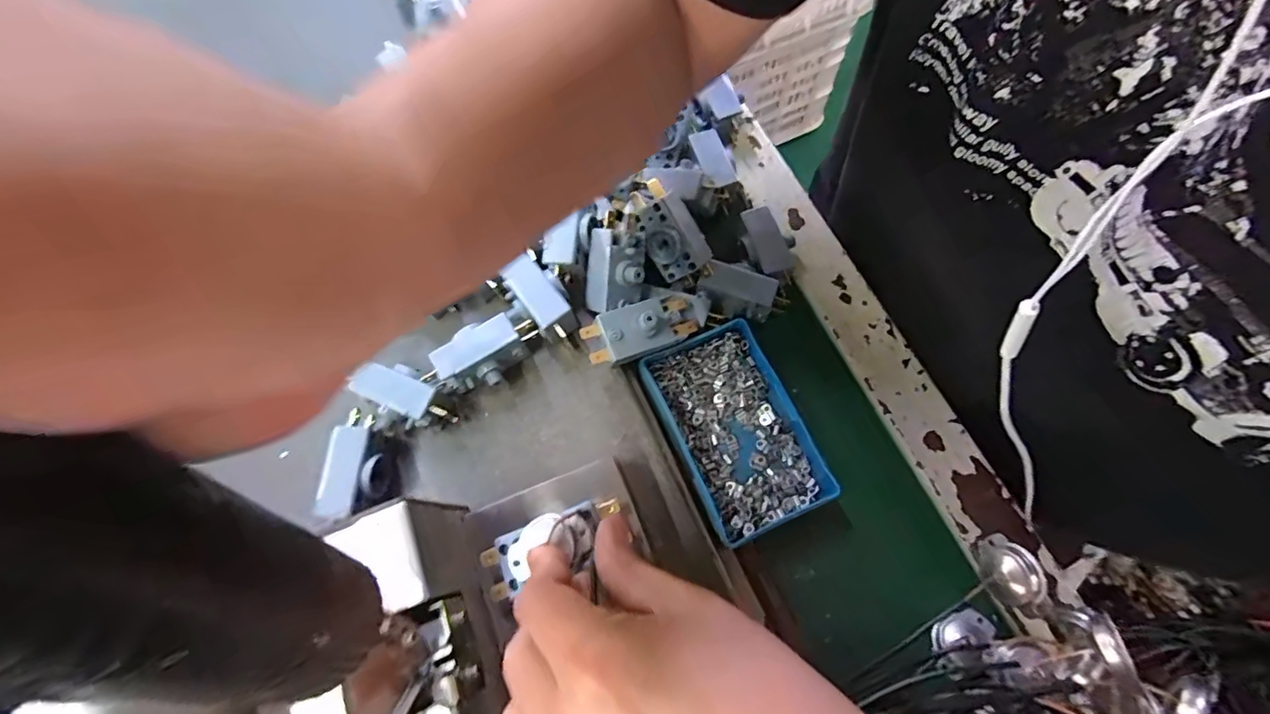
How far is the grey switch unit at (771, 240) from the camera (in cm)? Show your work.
Edge pixels: (749, 209), (781, 274)
Physical span ≈ 4.7 cm
Span in pixels = √((781 - 749)² + (274 - 209)²) = 72 px
Focal length ≈ 550 px
Distance from the camera = focal length · physical span / span in pixels = 550 · 4.7 / 72 = 35.9 cm
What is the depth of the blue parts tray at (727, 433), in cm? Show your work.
Edge pixels: (693, 338), (784, 523)
Physical span ≈ 11.9 cm
Span in pixels = √((784 - 693)² + (523 - 338)²) = 206 px
Distance from the camera = focal length · physical span / span in pixels = 550 · 11.9 / 206 = 31.8 cm
